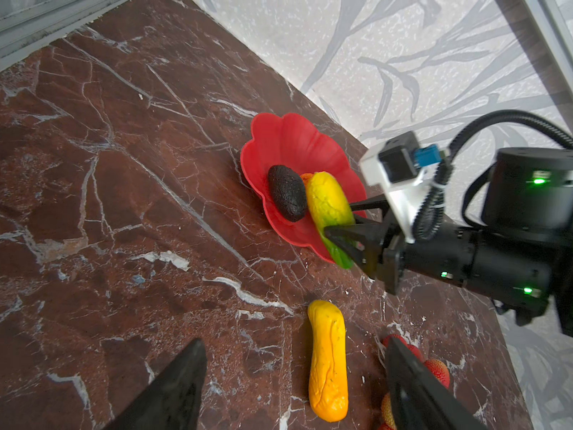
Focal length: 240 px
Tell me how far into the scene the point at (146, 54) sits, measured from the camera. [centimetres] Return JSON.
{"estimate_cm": 36.7}
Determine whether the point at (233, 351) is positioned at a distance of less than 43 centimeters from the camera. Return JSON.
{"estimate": true}
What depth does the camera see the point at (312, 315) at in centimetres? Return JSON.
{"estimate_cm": 31.5}
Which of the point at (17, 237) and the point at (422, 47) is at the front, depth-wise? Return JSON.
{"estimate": "point at (17, 237)"}
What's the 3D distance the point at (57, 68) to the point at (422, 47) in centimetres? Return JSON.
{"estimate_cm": 62.6}
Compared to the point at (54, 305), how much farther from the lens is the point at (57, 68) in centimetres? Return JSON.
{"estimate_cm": 8.0}
